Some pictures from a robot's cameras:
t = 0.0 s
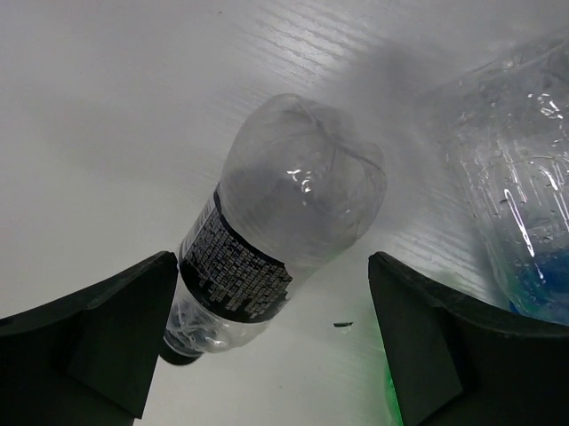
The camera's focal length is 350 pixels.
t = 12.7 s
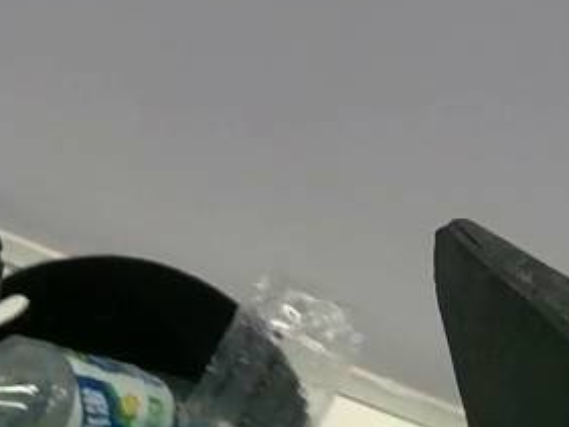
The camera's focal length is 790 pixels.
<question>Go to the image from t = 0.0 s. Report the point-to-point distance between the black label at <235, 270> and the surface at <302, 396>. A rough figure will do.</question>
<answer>I'd say 14 cm.</answer>
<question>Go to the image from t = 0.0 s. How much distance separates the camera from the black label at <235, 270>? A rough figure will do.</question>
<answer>The depth is 13 cm.</answer>
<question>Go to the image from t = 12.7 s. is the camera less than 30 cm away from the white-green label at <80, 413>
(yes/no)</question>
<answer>No</answer>
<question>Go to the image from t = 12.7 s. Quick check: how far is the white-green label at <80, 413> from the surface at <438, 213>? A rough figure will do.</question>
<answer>They're about 35 cm apart.</answer>
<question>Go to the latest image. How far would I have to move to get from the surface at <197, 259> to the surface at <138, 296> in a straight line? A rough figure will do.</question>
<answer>Approximately 25 cm.</answer>
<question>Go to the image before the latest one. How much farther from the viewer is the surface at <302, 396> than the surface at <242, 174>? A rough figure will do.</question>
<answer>Estimated 10 cm.</answer>
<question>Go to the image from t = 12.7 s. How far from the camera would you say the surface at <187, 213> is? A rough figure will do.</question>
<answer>Around 68 cm.</answer>
